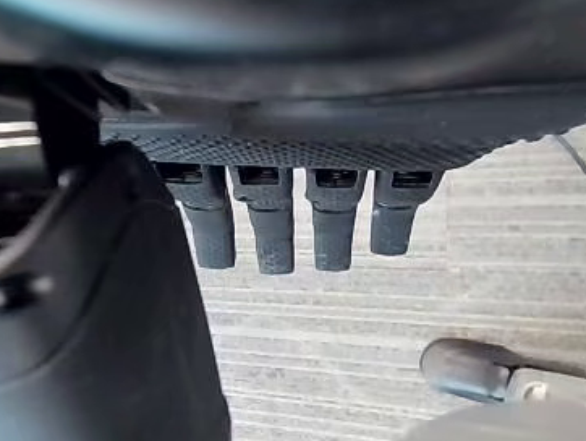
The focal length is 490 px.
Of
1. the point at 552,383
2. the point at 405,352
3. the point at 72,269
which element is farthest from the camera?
the point at 405,352

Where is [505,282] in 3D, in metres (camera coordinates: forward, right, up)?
(0.632, 0.281, -0.082)

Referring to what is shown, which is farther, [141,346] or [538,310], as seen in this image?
[538,310]

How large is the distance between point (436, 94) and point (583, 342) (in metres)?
0.656

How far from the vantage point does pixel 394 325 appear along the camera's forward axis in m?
0.699

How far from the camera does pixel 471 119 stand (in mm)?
69

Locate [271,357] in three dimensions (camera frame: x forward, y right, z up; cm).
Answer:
(79.5, -3.3, -21.8)

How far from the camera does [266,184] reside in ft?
0.455

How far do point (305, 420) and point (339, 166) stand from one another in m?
0.745

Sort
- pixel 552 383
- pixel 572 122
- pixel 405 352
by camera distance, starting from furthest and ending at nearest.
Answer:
pixel 405 352 > pixel 552 383 > pixel 572 122

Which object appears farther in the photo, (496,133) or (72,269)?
(496,133)

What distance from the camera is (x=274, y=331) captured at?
790 mm

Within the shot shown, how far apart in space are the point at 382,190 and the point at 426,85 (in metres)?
0.087

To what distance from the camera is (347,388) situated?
2.411 ft

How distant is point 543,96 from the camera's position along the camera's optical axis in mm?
66

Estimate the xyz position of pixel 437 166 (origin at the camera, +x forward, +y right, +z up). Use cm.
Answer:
(9.8, 3.0, 1.1)

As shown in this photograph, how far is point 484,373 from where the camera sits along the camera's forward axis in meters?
0.637

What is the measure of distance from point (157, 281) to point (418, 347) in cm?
67.5

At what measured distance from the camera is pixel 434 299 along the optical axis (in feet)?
2.209

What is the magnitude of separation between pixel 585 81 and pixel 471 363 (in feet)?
2.135

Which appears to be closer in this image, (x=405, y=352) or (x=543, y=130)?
(x=543, y=130)

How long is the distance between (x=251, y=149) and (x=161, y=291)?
0.034 meters

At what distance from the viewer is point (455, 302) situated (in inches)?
26.03
